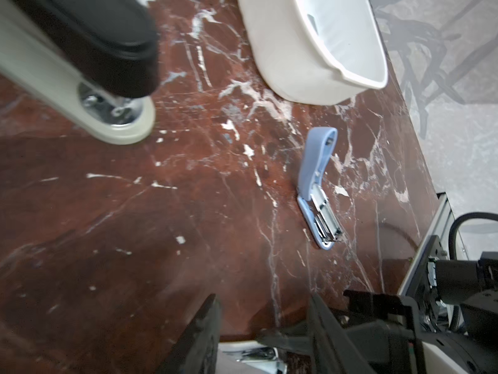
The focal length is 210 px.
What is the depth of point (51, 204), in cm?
9.6
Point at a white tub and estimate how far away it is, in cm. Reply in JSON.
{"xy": [315, 40], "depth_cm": 14.6}
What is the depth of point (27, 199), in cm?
9.2
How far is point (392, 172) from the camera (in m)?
0.363
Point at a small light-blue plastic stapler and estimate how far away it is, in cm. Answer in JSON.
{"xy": [321, 139], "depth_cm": 15.3}
